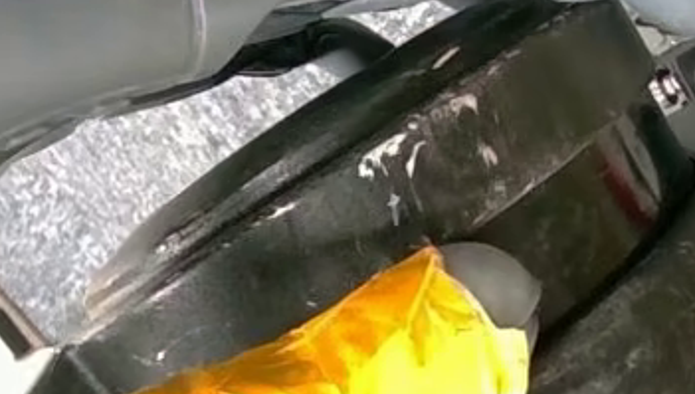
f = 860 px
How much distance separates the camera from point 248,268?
12cm.
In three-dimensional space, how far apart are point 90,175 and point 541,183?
110cm.
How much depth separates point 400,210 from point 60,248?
115cm.
